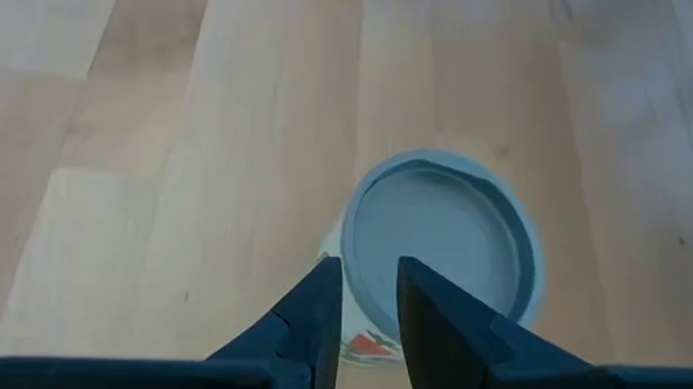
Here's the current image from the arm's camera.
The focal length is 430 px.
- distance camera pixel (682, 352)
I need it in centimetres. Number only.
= 23.7
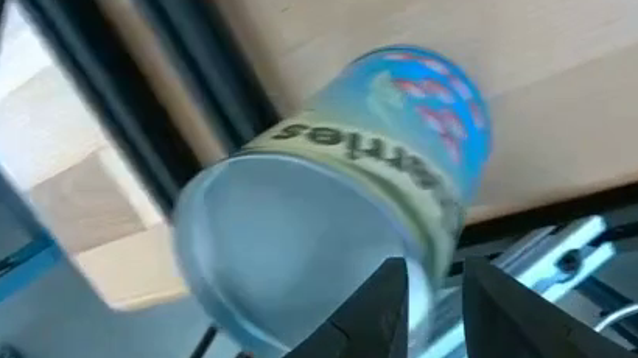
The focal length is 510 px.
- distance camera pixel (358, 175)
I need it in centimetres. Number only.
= 12.2
